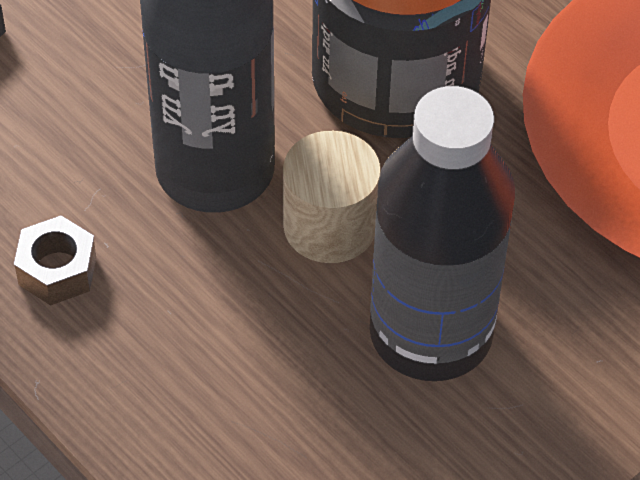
The distance from the camera to pixel column 601, row 110 minus the distance to the bottle at pixel column 441, row 240 comes out to 17 centimeters.
Seen from the camera, pixel column 508, row 202 lies at a depth of 80 centimeters.
A straight line from pixel column 408, row 118 to the nut at pixel column 51, row 243 would be 17 centimeters long.
The distance separating pixel column 434, row 213 and pixel column 508, row 202 is roughly 3 centimeters.
